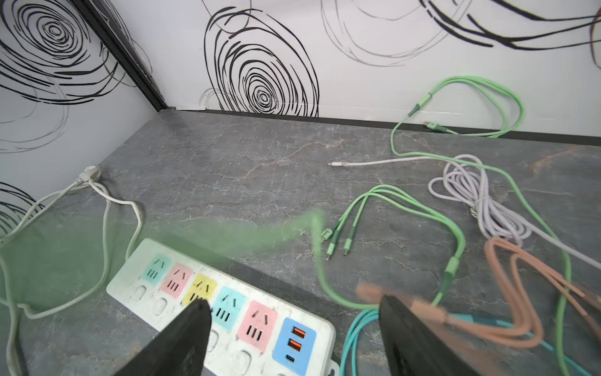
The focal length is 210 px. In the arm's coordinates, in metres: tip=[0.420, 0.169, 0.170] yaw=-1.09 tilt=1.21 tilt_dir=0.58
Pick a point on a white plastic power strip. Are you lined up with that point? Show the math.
White plastic power strip: pixel (268, 337)
Going straight down, the gripper lands at: (326, 346)
Gap right in the image ≈ -0.056 m
Gap up in the image ≈ 0.009 m
Image right, in the arm's axes = (cos(yaw), sin(yaw)) = (cos(-1.09), sin(-1.09)) = (0.462, -0.887)
Image up, in the arm's axes = (-sin(yaw), cos(yaw)) = (0.887, 0.462)
Move = gap right · image right + gap up · image up = -0.056 · (0.462, -0.887) + 0.009 · (0.887, 0.462) = (-0.018, 0.054) m
Target = tip + move = (0.420, 0.169) + (-0.018, 0.054) = (0.402, 0.223) m
Length of the move = √((-0.018)² + 0.054²) = 0.057 m
Lined up (within 0.02 m)? 0.057 ≥ 0.02, so no
